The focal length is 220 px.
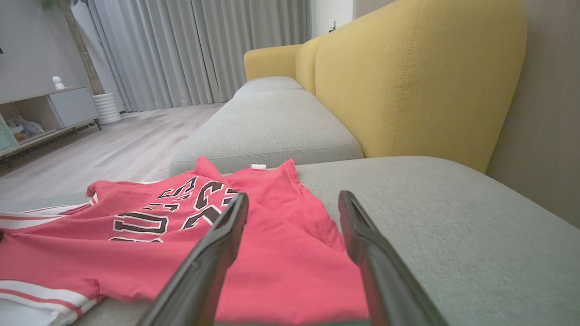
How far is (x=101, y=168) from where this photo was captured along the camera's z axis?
4.832 feet

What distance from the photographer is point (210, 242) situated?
7.9cm

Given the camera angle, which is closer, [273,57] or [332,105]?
[332,105]

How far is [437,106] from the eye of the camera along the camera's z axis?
19.20 inches

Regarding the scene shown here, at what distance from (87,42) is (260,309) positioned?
161.68 inches

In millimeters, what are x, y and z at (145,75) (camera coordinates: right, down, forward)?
(-2094, -1533, 3175)

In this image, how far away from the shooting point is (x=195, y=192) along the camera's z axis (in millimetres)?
310

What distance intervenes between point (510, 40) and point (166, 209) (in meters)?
0.704

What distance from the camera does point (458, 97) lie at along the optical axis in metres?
0.478

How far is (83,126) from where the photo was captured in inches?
102.73

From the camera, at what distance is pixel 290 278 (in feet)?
0.615

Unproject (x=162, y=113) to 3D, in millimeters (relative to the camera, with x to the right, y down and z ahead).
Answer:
(-1718, -914, 2985)

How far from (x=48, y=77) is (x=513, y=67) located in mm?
3573

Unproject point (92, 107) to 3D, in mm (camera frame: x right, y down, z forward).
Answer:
(-2148, -806, 2354)

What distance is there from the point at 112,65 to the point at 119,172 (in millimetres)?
2727

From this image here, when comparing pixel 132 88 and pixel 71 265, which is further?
pixel 132 88

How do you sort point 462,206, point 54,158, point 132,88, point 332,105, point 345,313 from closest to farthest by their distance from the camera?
point 345,313, point 462,206, point 332,105, point 54,158, point 132,88

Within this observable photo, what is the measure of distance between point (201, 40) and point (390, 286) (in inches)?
148.96

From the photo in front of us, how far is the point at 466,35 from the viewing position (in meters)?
0.422

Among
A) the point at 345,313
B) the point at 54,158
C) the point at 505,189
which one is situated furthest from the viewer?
the point at 54,158

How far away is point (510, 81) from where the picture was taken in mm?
467

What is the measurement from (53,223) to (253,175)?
0.243 metres

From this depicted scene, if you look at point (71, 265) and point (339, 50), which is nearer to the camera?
point (71, 265)
